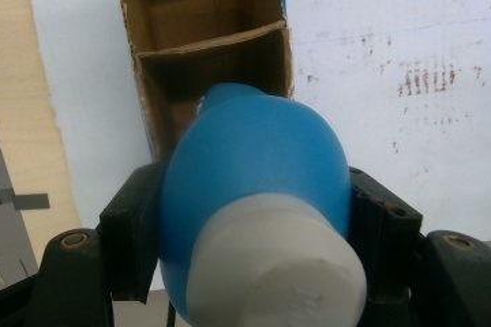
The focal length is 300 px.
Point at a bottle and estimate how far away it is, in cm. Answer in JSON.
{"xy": [248, 164], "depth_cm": 7.6}
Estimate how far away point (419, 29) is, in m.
0.367
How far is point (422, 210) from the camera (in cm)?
43.3
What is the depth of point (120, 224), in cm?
7.2
